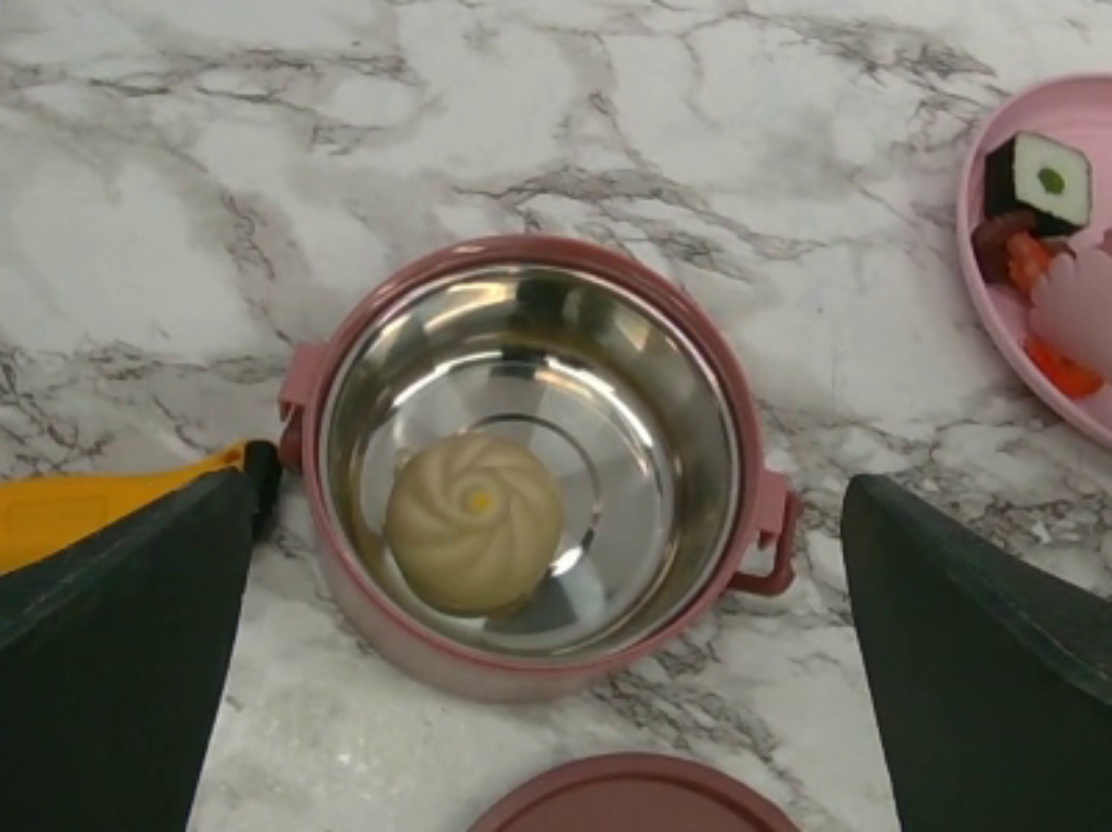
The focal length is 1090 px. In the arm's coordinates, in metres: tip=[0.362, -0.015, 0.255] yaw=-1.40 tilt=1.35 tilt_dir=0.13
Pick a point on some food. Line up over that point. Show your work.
Food: pixel (1038, 176)
Where the gripper would land: (432, 741)
Gap right in the picture: about 0.243 m
Gap up in the picture: about 0.235 m
Picture right, in the arm's axes = (cos(yaw), sin(yaw)) = (cos(-1.40), sin(-1.40)) = (0.170, -0.985)
Picture up, in the arm's axes = (-sin(yaw), cos(yaw)) = (0.985, 0.170)
Move = gap right * picture right + gap up * picture up = 0.243 * (0.170, -0.985) + 0.235 * (0.985, 0.170) = (0.273, -0.199) m
Goal = tip + move = (0.362, -0.015) + (0.273, -0.199) = (0.635, -0.214) m
Length of the move = sqrt(0.273^2 + (-0.199)^2) = 0.338 m
Lined up before moving (within 0.02 m)? 0.338 >= 0.02, so no
